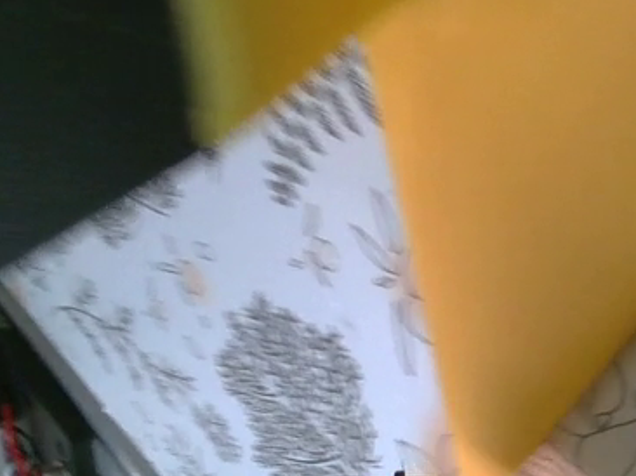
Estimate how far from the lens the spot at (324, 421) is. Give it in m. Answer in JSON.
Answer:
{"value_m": 0.144}
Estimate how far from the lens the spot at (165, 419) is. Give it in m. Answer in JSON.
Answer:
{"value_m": 0.219}
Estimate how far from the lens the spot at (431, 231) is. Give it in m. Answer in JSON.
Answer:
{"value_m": 0.101}
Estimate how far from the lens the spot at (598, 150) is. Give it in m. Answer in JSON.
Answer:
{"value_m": 0.076}
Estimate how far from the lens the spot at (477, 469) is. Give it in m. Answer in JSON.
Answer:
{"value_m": 0.111}
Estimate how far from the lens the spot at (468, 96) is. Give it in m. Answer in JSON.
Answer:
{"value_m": 0.088}
